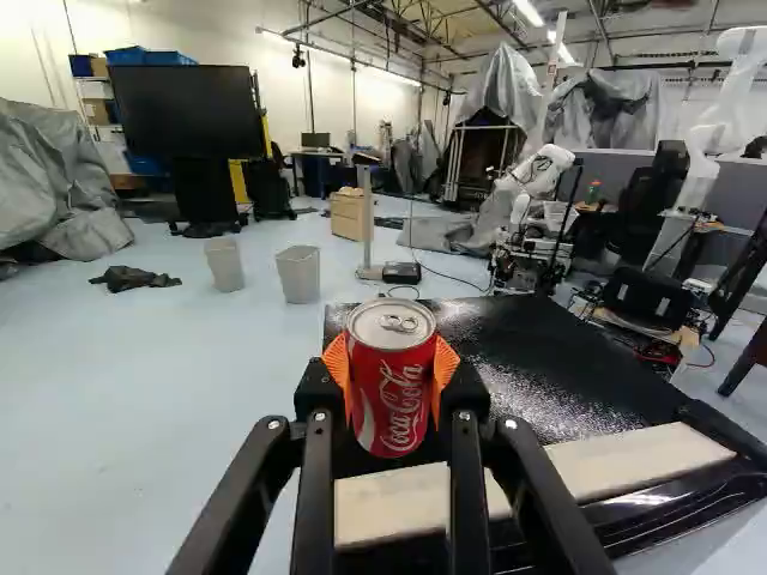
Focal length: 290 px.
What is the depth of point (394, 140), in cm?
737.2
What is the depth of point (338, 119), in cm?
677.0
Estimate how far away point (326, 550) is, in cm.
8.1
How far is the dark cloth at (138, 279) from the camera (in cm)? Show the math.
True size ≈ 76.8 cm
Endpoints: (90, 279), (180, 279)
Size in the image = 180 − 90 = 90 px
Distance = focal length × true size / size in the image = 290 × 76.8 / 90 = 247.5 cm
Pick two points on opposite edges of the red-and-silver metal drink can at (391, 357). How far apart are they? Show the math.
True size ≈ 12.0 cm
Endpoints: (391, 298), (391, 457)
Size in the image = 457 − 298 = 159 px
